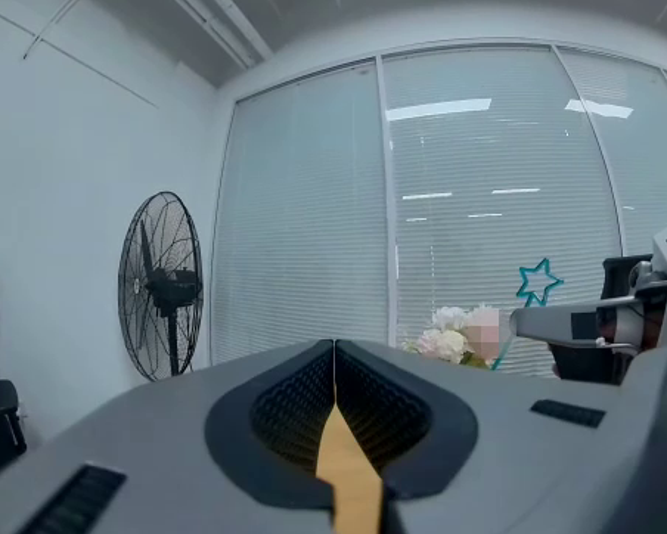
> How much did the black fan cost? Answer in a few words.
Can't tell from the photo.
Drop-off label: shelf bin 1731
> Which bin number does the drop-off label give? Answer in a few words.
Bin 1731
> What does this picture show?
A gripper's view of a white-walled room with a black fan on the left, large glass panels with blinds behind, and pale flowers beside a teal star outline on the right.
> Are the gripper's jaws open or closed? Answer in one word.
Closed
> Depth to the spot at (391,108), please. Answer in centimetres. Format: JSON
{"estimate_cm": 96.5}
